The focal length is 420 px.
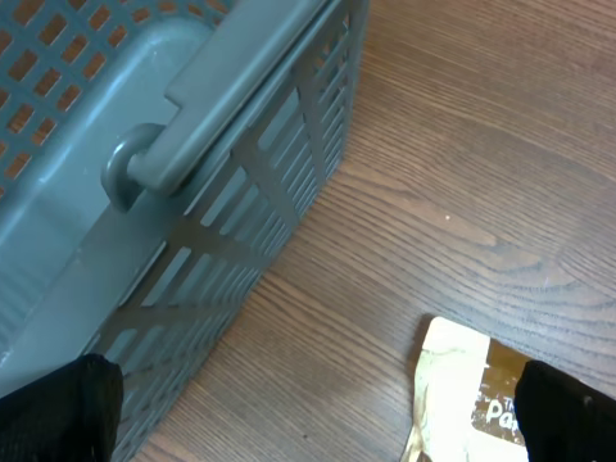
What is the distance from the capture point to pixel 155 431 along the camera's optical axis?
352mm

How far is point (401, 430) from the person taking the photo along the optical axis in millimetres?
326

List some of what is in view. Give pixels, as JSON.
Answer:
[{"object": "basket", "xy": [95, 193]}]

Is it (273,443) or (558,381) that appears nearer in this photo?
(558,381)

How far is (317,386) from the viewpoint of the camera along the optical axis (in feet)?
1.120

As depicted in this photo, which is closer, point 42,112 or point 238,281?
point 238,281

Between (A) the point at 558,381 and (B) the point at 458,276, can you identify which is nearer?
(A) the point at 558,381

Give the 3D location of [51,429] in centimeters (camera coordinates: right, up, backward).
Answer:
(-4.7, -3.6, -7.6)

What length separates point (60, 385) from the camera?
0.257ft

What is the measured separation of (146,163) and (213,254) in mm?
101

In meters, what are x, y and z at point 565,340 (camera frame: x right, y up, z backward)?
(0.202, -0.086, -0.322)

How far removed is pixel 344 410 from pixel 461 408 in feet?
0.307

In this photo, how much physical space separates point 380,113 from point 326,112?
184 mm

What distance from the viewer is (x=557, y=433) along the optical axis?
0.080 meters

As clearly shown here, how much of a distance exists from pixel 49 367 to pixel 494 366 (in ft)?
0.932

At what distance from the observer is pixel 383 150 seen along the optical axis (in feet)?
1.225

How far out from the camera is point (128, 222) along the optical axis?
0.096 meters

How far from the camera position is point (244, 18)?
0.094 m
